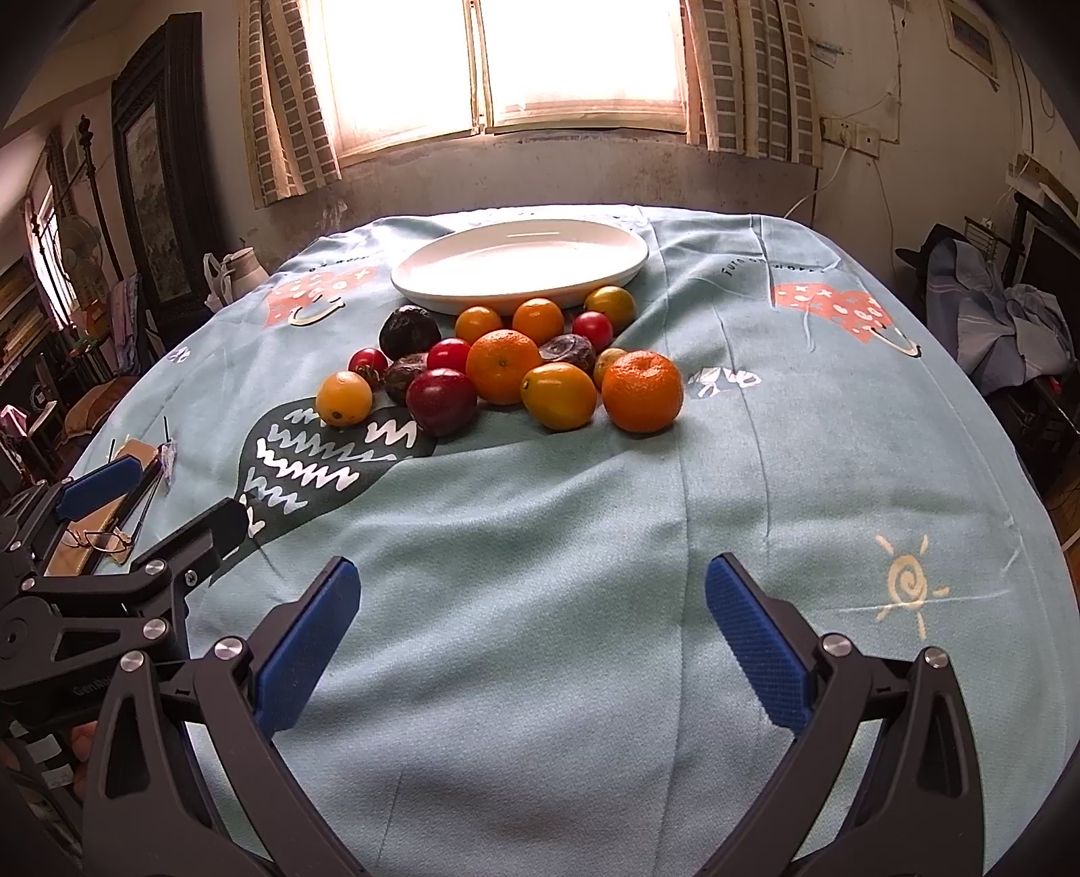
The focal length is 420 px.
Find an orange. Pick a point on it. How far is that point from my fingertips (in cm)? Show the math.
Where the fingertips would meet: pixel (538, 555), depth: about 12.9 cm
Orange: pixel (642, 382), depth: about 21.4 cm
Ahead = object depth - fingertip depth = 21.4 - 12.9 = 8.5 cm
Right of the fingertips: about 5.6 cm
Down from the fingertips: about -6.8 cm
Total distance = sqrt(ahead^2 + right^2 + down^2) = sqrt(8.5^2 + 5.6^2 + (-6.8)^2) = 12.2 cm
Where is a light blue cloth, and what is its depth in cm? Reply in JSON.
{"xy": [534, 695], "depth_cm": 12.7}
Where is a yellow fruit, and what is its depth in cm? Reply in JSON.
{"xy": [343, 403], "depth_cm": 25.0}
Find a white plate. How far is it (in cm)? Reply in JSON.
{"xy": [497, 266], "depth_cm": 43.0}
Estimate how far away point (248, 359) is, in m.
0.345
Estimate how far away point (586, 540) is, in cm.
17.1
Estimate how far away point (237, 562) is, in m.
0.180
